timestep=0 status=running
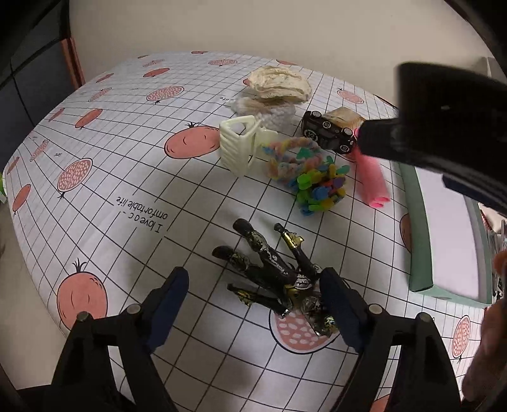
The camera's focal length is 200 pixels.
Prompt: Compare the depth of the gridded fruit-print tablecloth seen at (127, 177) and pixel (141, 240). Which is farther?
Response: the gridded fruit-print tablecloth seen at (127, 177)

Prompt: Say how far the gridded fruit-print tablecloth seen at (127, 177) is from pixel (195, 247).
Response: 11.6 centimetres

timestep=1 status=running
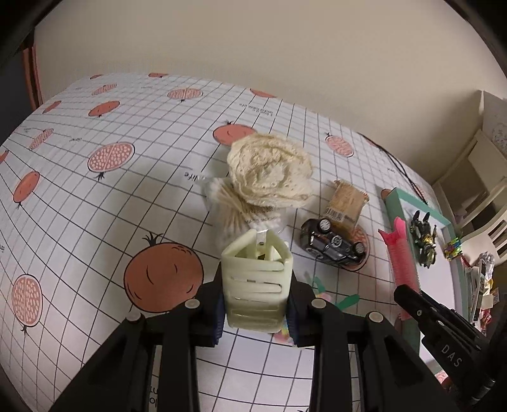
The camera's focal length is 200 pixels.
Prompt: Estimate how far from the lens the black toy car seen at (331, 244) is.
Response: 16.5 centimetres

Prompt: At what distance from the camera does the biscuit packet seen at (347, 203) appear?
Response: 20.2 centimetres

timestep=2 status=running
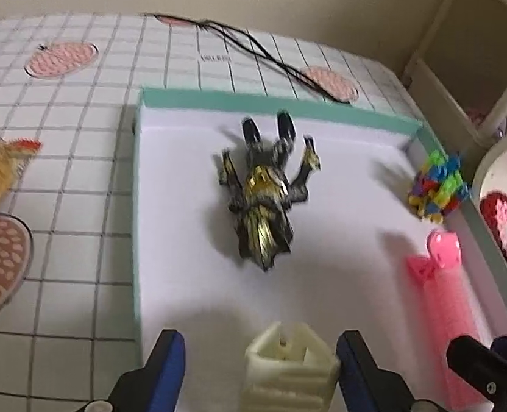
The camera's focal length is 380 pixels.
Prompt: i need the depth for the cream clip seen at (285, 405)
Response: 10.3 centimetres

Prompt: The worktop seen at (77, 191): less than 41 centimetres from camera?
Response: yes

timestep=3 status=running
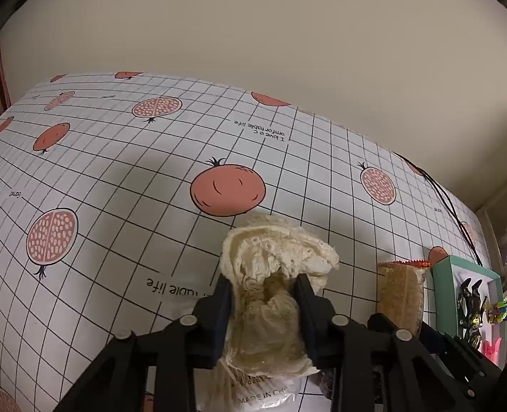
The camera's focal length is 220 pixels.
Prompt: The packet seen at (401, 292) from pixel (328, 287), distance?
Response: 6.6 centimetres

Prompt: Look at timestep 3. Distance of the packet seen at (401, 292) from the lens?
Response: 14.3 centimetres

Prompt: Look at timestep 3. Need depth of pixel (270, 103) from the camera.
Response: 31.2 centimetres

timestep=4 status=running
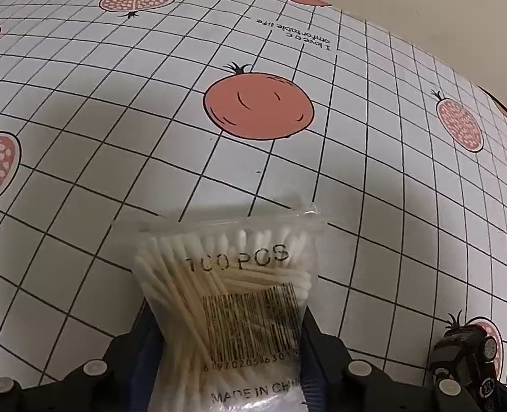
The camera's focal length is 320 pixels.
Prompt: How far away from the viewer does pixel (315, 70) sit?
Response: 22.1 centimetres

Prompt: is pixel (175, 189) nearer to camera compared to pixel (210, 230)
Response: no

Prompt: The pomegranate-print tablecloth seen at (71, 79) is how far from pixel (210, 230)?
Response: 15.0 centimetres

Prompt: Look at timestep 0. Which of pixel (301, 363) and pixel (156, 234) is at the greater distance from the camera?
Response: pixel (156, 234)

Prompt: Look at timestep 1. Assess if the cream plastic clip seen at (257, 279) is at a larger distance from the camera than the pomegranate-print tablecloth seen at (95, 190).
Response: no

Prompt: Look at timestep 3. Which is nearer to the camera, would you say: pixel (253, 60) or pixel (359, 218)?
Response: pixel (359, 218)

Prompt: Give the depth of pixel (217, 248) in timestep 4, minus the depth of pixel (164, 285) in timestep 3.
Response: -2.7 centimetres

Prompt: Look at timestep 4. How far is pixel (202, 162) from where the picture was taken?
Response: 16.0 centimetres

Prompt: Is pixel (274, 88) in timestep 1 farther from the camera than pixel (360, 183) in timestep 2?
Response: yes

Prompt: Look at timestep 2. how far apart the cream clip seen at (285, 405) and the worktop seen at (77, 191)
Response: 16.3 centimetres

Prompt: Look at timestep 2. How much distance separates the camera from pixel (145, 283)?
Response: 17.1 centimetres

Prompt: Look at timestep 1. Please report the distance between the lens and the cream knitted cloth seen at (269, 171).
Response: 15.4 centimetres

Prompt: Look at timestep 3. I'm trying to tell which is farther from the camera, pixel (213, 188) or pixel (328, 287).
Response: pixel (213, 188)

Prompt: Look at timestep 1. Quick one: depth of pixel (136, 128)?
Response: 23.3 centimetres

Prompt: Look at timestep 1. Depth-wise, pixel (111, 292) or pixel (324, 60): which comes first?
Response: pixel (111, 292)

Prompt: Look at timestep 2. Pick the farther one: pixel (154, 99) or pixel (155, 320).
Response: pixel (154, 99)

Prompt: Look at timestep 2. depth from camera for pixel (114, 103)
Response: 25.9 centimetres

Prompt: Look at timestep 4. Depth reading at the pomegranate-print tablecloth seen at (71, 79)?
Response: 17.3 centimetres

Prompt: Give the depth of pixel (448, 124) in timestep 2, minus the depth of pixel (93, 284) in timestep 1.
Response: 30.5 centimetres

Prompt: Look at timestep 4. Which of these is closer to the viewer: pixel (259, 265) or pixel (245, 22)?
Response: pixel (259, 265)

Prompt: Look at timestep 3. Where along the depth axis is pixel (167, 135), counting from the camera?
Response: 22.9 centimetres

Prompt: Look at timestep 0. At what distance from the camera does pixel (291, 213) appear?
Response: 16.9 centimetres

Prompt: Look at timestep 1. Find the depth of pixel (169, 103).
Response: 28.6 centimetres

